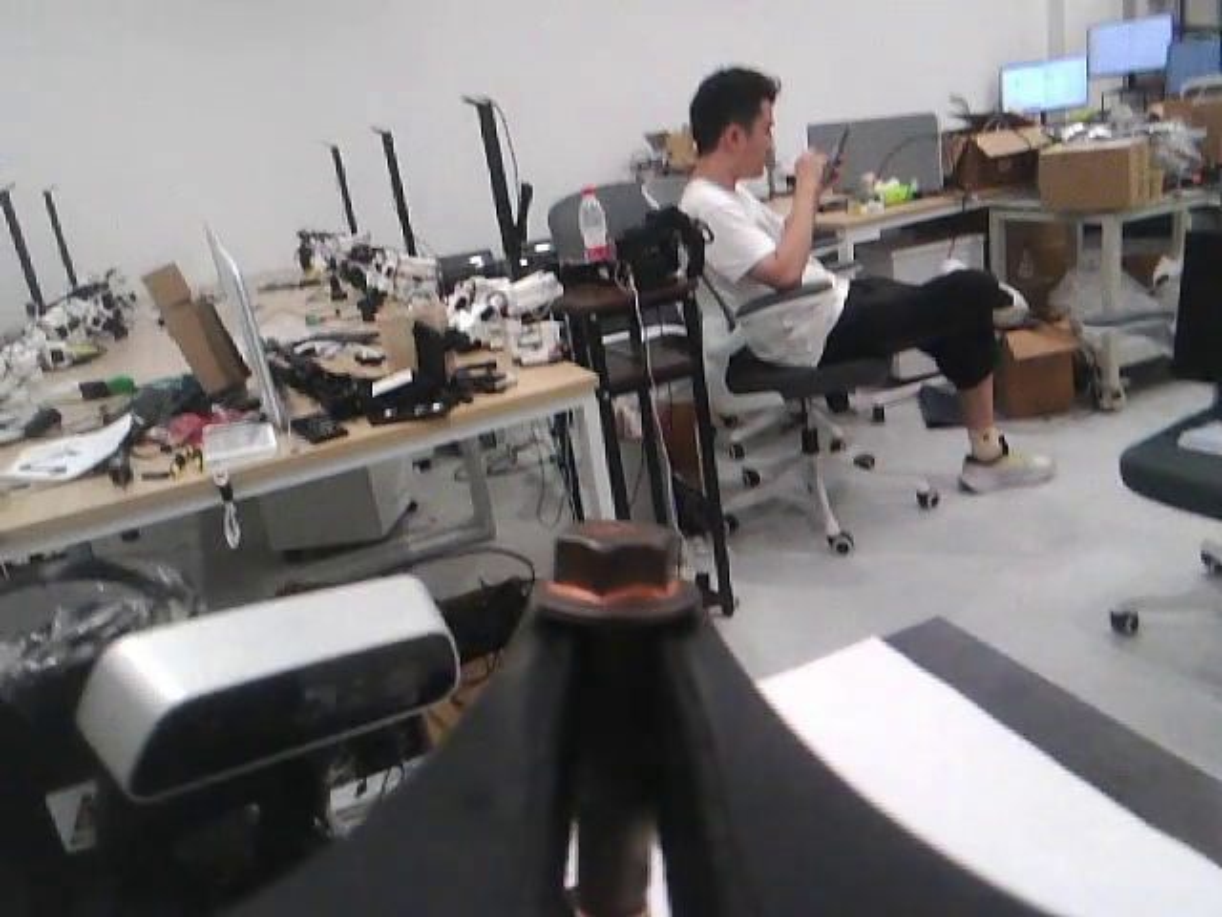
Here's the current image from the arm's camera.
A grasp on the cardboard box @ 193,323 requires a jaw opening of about 4.6 in.
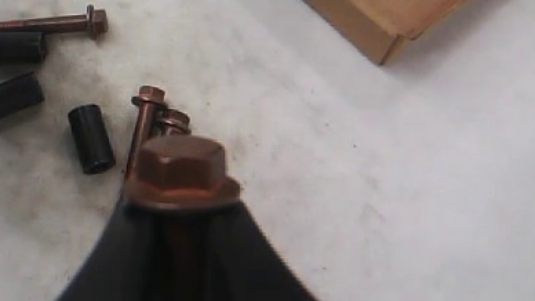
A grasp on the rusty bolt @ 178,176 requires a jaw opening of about 0.6 in.
